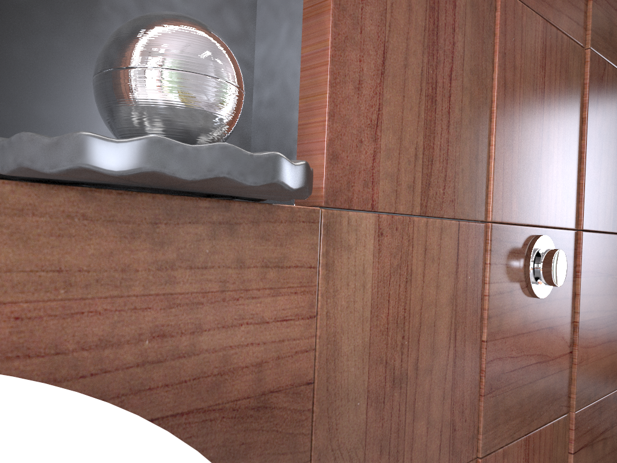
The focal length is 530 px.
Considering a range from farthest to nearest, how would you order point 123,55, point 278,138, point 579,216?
point 579,216, point 278,138, point 123,55

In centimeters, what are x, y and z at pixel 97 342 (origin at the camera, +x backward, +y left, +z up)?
(-36, 14, -7)

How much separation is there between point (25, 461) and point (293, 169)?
212 millimetres

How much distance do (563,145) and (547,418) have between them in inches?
17.6

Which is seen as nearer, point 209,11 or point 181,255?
point 181,255

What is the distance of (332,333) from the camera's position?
20.3 inches

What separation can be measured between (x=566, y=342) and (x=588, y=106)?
412 mm

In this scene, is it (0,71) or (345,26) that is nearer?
(0,71)

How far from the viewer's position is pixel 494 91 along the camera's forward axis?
2.36 feet

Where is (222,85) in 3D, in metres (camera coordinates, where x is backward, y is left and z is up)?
(-0.35, 0.06, 0.09)

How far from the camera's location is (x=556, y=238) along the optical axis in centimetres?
87

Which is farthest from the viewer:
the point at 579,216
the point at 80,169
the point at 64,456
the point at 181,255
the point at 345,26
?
the point at 579,216

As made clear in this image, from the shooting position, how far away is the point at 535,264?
80 centimetres

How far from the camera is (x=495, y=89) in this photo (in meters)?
0.72

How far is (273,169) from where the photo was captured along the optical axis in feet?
1.05

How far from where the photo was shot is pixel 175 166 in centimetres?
28

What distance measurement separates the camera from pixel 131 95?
0.33 meters

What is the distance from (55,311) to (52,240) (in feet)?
0.15

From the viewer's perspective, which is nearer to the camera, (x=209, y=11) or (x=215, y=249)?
(x=215, y=249)

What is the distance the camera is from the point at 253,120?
584 millimetres

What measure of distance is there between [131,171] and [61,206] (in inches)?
3.5

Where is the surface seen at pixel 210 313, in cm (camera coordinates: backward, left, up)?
(-42, 8, -6)

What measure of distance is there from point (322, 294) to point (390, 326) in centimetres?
11
